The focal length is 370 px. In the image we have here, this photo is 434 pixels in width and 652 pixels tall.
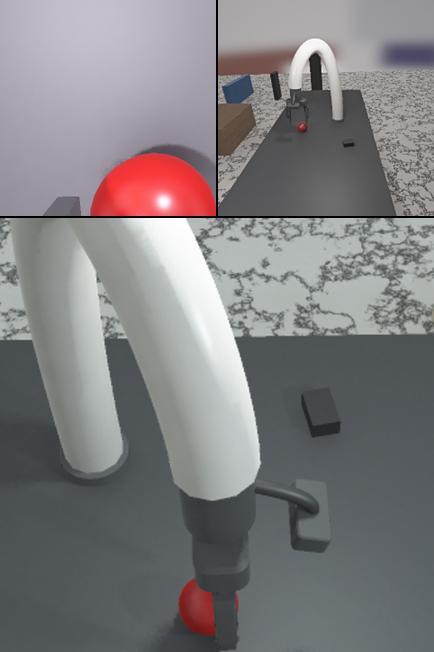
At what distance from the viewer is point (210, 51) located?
0.674 feet

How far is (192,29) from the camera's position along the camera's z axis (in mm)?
205

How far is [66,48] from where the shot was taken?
0.718 feet

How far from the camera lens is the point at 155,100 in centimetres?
21.7

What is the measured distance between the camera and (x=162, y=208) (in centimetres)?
16.5

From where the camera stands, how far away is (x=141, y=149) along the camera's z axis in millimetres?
224

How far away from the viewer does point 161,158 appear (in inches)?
7.38
